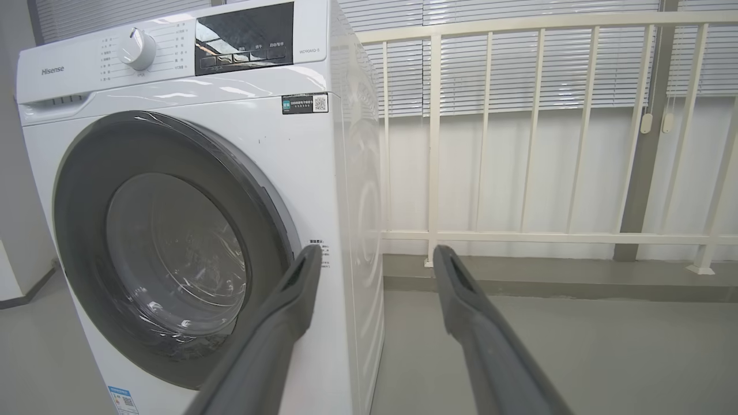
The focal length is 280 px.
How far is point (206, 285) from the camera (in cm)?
55.9
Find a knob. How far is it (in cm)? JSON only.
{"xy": [136, 48], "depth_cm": 39.3}
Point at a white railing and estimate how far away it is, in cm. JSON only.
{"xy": [432, 144], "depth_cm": 124.4}
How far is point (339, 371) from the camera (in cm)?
49.5
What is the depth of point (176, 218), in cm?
52.0
